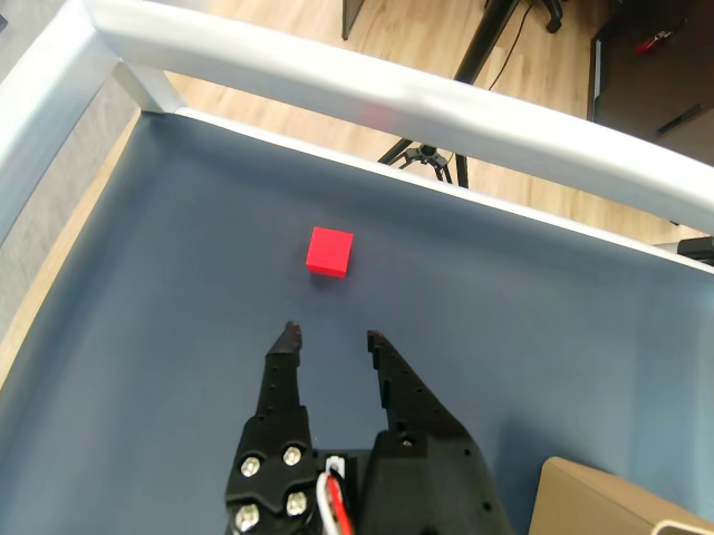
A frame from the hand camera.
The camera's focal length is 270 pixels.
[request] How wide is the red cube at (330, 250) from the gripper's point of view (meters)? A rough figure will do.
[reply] 0.03
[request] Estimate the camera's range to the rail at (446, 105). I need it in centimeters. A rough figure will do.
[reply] 16
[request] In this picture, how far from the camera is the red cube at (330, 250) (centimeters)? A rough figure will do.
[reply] 21
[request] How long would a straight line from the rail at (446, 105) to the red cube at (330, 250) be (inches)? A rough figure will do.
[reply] 5
